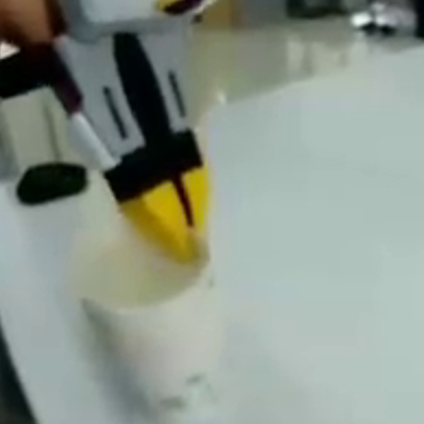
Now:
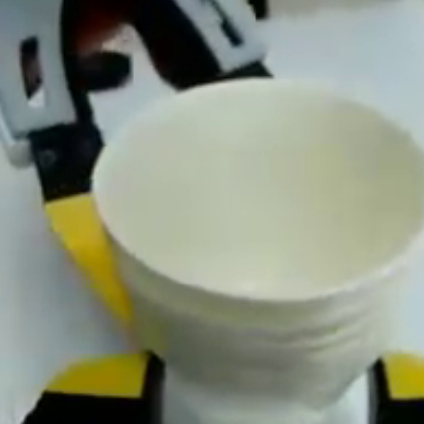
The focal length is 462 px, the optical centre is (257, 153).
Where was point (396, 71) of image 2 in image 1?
[299, 150]
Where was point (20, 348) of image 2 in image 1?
[94, 394]
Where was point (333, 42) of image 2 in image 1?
[244, 133]
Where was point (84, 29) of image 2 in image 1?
moved
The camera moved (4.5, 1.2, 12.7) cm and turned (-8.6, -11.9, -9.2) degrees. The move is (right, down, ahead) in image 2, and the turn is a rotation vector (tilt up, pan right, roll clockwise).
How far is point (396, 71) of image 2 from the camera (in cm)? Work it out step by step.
In image 1: (299, 150)
Lens distortion: too large to triangulate
Estimated depth ~ 46.9 cm
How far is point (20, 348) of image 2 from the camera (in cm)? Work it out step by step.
In image 1: (94, 394)
Lens distortion: too large to triangulate
Estimated depth ~ 19.8 cm
